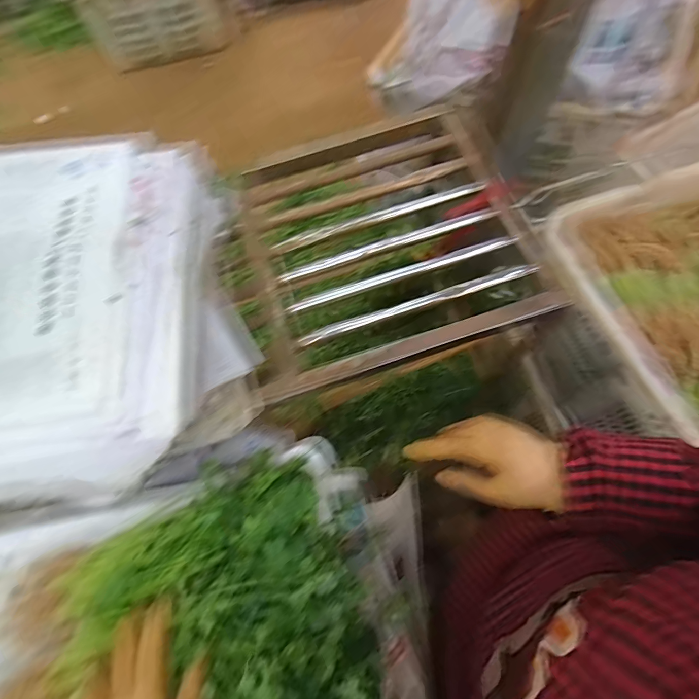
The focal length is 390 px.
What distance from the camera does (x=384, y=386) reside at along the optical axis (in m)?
1.289

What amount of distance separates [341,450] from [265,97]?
1536mm

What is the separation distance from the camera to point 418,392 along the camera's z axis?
1416 millimetres

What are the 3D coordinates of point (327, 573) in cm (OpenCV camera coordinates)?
(-2.0, 20.4, 35.1)

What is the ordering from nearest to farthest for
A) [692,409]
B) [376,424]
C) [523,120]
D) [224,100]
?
[692,409], [523,120], [376,424], [224,100]

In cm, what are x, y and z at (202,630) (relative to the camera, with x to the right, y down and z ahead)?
(-12.8, 24.4, 33.5)

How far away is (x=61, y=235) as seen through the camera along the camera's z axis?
0.476 metres

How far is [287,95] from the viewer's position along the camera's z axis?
1.670 meters

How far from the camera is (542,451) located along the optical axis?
1.203ft

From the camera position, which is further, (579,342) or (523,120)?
(579,342)

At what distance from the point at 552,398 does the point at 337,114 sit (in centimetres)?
144.7

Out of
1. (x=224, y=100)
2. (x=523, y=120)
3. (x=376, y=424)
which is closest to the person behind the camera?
(x=523, y=120)

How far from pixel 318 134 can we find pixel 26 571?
1.786m

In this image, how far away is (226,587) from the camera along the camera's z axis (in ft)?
1.166

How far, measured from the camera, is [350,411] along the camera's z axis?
125.8cm

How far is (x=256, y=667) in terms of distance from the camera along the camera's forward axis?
31.0cm

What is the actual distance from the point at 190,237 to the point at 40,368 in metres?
0.219

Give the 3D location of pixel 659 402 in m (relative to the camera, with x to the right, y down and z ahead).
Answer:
(0.503, 0.085, 0.625)

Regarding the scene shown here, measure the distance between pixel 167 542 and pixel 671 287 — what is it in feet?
3.067

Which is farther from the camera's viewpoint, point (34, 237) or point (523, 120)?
point (523, 120)

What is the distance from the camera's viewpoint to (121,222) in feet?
1.584

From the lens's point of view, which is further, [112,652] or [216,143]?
[216,143]

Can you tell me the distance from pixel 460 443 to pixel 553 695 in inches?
7.59
